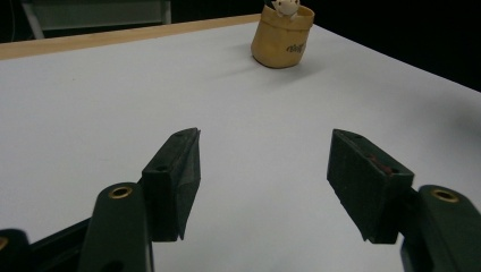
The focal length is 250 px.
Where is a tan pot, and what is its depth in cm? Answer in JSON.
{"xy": [278, 47], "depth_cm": 35.2}
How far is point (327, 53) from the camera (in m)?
0.460
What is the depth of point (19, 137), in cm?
20.5
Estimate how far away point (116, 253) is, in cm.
4.9
